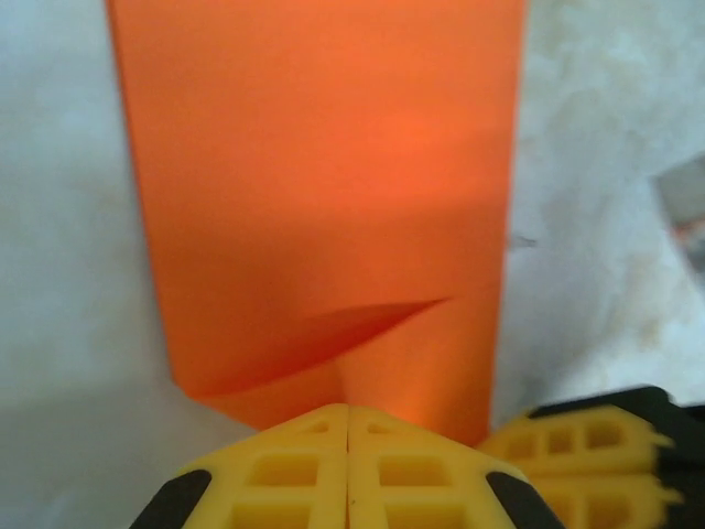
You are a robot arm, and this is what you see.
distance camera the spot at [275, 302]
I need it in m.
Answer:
~0.091 m.
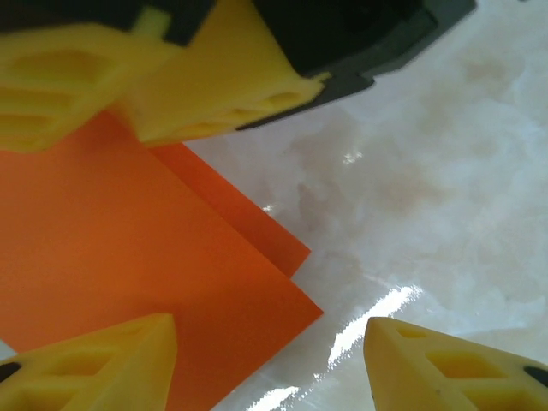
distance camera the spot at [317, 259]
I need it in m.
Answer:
~0.136 m.
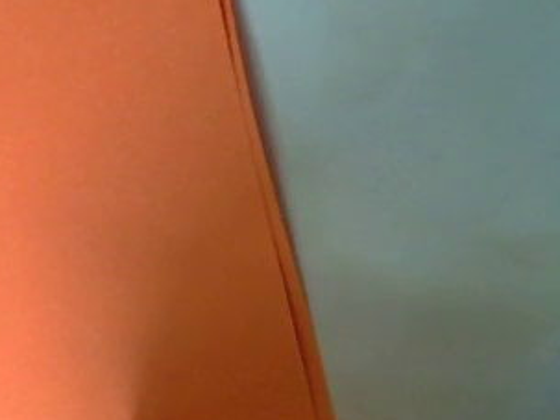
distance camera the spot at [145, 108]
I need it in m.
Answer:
~0.064 m.
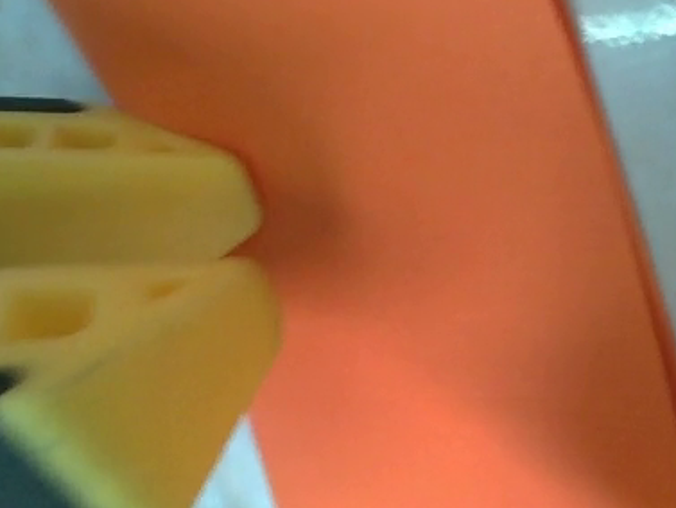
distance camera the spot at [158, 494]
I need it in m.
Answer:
~0.081 m.
